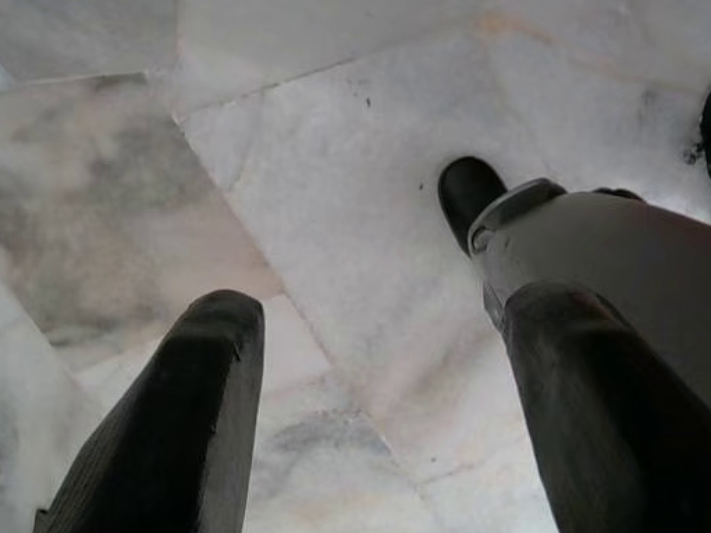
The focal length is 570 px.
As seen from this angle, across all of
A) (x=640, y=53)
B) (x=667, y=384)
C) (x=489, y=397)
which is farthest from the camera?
(x=489, y=397)

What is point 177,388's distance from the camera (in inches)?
2.63

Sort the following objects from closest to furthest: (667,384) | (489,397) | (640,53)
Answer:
(667,384) < (640,53) < (489,397)

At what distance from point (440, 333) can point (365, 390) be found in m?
0.113

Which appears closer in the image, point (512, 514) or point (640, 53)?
point (640, 53)

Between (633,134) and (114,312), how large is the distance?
2.011ft

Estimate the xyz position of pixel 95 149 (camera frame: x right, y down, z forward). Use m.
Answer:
(-0.291, -0.131, 0.629)

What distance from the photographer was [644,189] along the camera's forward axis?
59.3 cm

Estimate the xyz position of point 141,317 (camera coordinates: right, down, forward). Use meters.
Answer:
(-0.255, 0.062, 0.670)

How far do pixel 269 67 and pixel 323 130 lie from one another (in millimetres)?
86

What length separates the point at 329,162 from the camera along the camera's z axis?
0.613 meters

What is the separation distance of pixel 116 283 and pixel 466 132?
0.437 m

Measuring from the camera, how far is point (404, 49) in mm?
581

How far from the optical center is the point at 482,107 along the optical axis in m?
0.589

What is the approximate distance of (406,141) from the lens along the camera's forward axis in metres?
0.602

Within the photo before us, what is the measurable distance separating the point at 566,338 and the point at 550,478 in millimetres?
21

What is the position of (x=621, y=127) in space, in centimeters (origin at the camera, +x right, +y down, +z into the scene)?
(27.4, -14.3, 58.2)

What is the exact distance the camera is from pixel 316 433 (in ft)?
2.243

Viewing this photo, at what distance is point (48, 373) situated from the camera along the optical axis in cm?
70.1

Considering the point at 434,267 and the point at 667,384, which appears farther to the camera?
the point at 434,267

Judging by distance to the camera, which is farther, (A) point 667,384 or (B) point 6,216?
(B) point 6,216

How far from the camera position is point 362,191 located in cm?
61.7

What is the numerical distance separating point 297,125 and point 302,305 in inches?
7.90
